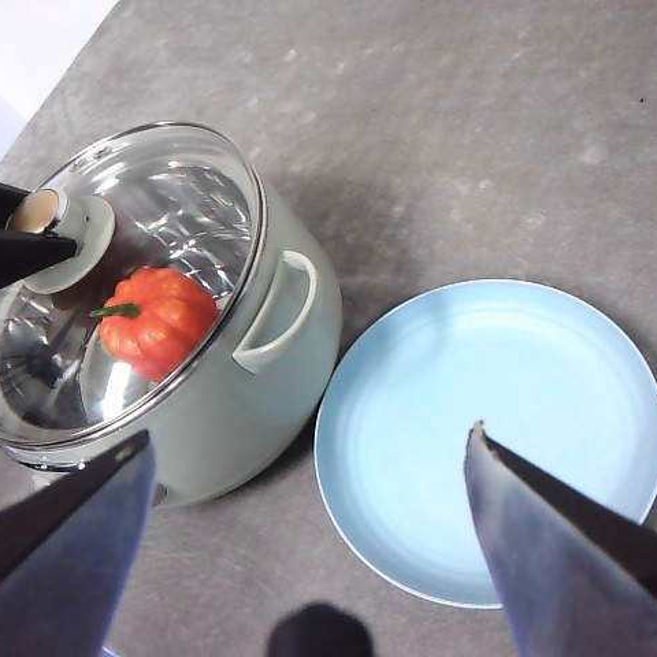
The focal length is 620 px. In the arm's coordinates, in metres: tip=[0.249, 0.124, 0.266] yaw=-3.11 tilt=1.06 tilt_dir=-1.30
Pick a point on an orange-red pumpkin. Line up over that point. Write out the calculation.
Orange-red pumpkin: pixel (156, 319)
Spot straight below the gripper: (495, 649)
Gap right in the image ≈ -0.172 m
Gap up in the image ≈ 0.189 m
Image right, in the arm's axes = (cos(yaw), sin(yaw)) = (cos(-3.11), sin(-3.11)) = (-1.000, -0.032)
Image up, in the arm's axes = (-sin(yaw), cos(yaw)) = (0.032, -1.000)
Move = gap right × image right + gap up × image up = -0.172 × (-1.000, -0.032) + 0.189 × (0.032, -1.000) = (0.178, -0.183) m
Goal = tip + move = (0.249, 0.124) + (0.178, -0.183) = (0.427, -0.059) m
Length of the move = √(0.178² + (-0.183)²) = 0.255 m
Lined up already (within 0.02 m)? 0.255 ≥ 0.02, so no
